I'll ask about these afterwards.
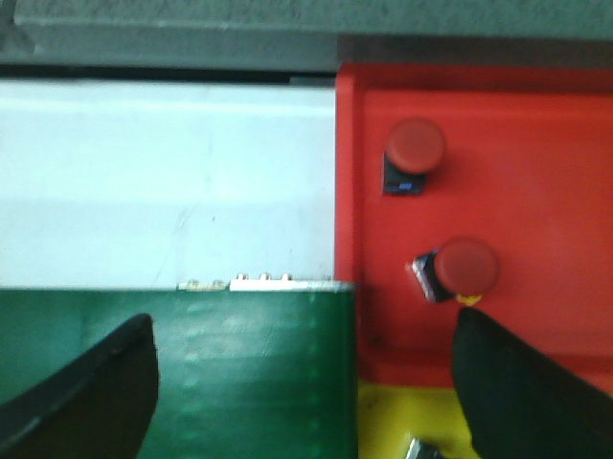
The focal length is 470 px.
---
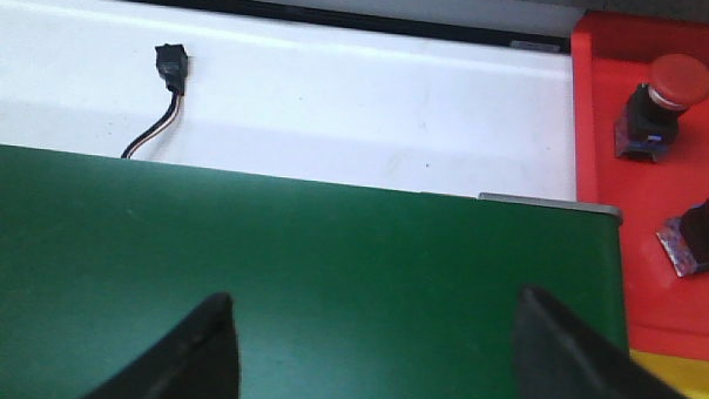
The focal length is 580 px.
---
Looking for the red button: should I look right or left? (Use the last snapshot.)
right
